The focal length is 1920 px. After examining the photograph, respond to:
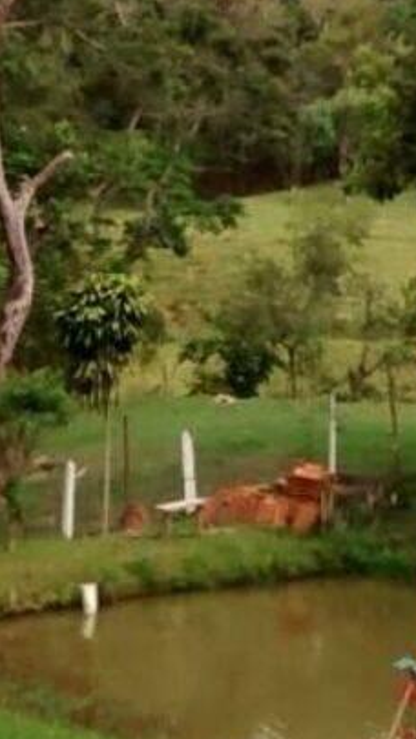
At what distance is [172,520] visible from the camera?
1799 cm

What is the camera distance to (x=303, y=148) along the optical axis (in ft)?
138

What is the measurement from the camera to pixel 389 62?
60.0ft

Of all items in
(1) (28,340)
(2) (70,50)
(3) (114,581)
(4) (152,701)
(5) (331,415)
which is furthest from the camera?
(2) (70,50)

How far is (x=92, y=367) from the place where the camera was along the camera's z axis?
20.2 metres

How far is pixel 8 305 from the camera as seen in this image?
20.6m

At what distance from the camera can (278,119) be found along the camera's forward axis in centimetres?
4188

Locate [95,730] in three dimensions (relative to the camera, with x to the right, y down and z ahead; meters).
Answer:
(-0.73, 2.35, 12.39)

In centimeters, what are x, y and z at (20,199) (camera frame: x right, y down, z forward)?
(-208, -188, 2146)

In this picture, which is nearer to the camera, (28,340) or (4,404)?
(4,404)

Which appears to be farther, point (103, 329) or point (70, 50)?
point (70, 50)

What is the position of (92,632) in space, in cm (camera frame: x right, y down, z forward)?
(-92, 209, 1524)

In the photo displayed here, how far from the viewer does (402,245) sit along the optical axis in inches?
1406

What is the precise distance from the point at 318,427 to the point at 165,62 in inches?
421

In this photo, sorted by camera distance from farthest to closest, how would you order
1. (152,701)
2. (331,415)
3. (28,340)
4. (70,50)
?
1. (70,50)
2. (28,340)
3. (331,415)
4. (152,701)

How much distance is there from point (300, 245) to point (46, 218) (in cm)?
358

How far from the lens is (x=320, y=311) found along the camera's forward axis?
24146 millimetres

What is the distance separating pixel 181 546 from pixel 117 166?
8637mm

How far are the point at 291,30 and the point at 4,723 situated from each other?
123 feet

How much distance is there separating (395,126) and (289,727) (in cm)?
711

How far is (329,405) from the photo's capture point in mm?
21189

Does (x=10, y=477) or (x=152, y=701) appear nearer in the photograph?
(x=152, y=701)

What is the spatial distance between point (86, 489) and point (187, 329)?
9.43m
